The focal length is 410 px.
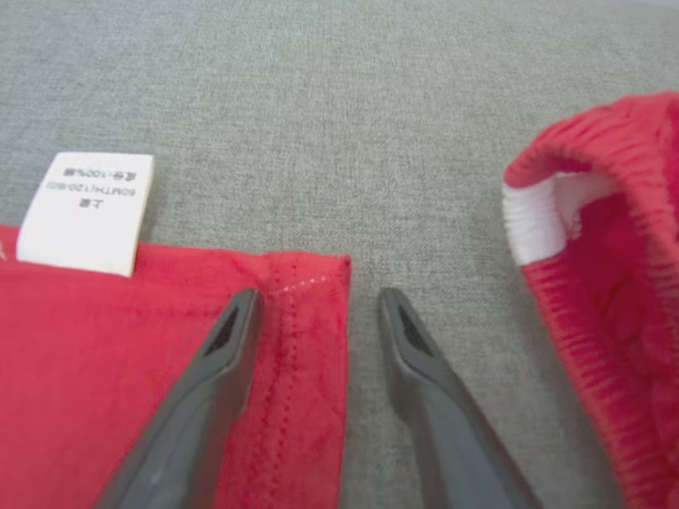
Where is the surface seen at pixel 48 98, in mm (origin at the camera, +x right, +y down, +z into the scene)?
(-92, -49, 124)

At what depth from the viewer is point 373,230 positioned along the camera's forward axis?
112mm

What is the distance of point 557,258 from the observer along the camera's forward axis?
3.53 inches

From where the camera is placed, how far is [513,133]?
13.7 cm

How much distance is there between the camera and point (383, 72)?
14.7cm

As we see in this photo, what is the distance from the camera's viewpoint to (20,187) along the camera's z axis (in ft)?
0.347

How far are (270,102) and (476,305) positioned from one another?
0.294 ft

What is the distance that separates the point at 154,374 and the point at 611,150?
103 millimetres

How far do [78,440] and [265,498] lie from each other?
0.135ft

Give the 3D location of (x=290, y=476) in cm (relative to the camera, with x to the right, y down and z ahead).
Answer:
(-1.0, 4.4, 8.0)

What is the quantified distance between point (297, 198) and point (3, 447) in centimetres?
8.6

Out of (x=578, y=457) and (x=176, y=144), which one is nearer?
(x=578, y=457)

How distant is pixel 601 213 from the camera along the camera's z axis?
0.087m

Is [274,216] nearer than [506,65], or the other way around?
[274,216]

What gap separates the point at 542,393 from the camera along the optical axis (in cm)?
9.5

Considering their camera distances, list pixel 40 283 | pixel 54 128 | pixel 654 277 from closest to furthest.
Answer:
pixel 654 277
pixel 40 283
pixel 54 128

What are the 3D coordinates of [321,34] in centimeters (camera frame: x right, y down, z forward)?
(-0.7, -8.5, 15.7)

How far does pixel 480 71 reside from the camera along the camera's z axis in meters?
0.155

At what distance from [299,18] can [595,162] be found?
0.134 metres

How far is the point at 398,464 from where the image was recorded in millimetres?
85

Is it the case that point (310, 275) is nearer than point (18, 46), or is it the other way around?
point (310, 275)

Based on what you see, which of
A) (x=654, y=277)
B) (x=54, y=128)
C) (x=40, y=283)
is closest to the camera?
(x=654, y=277)

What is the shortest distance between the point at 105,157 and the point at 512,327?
0.374 ft
